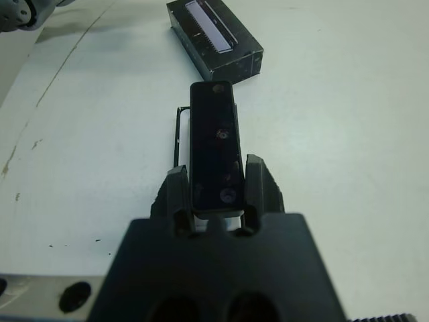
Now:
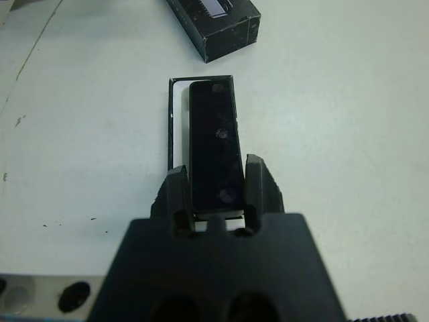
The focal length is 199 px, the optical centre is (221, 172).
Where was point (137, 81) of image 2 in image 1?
[148, 109]
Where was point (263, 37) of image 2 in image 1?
[266, 69]
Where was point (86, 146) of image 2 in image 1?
[96, 169]
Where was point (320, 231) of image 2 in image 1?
[327, 258]
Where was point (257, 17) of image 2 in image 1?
[260, 51]
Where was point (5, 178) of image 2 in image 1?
[17, 198]
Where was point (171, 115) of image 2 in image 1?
[178, 141]
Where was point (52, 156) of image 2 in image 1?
[64, 178]
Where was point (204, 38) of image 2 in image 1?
[211, 71]
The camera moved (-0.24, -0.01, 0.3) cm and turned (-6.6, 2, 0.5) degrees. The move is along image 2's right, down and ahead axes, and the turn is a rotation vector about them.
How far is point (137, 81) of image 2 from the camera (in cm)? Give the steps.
Same point in image 1: (148, 109)
Lens distortion: small
With the camera's turn undone = (148, 109) rotated by (6.6, -2, -0.5) degrees = (136, 82)
Parallax in x = 136 - 137 = -1 px, too small to triangulate
Depth ≈ 17.6 cm
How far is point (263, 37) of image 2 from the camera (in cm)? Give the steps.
Same point in image 1: (266, 69)
Lens distortion: small
With the camera's turn undone = (266, 69) rotated by (6.6, -2, -0.5) degrees = (261, 38)
Parallax in x = 261 - 263 = -2 px, too small to triangulate
Depth ≈ 18.7 cm
